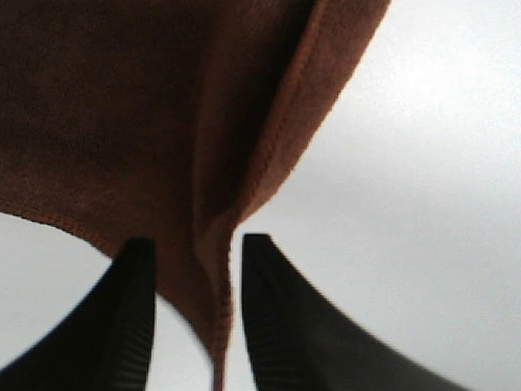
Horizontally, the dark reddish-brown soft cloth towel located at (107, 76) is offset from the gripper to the left.
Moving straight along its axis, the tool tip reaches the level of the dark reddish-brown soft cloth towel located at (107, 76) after 6.4 cm.
